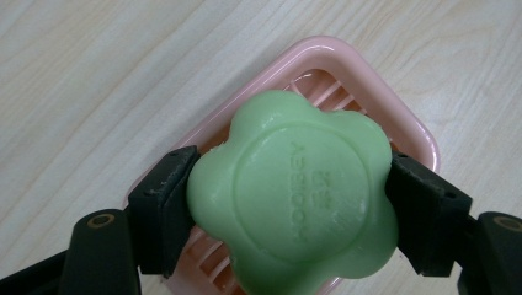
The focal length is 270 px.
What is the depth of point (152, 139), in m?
0.139
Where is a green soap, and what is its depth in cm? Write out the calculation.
Pixel: (287, 197)
Edges: (187, 192), (383, 192)
Size in pixels = 383 − 187 = 196 px
True size ≈ 5.7 cm
Depth = focal length × true size ÷ size in pixels = 270 × 5.7 ÷ 196 = 7.9 cm
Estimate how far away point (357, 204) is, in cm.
7.4
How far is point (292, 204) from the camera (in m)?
0.073
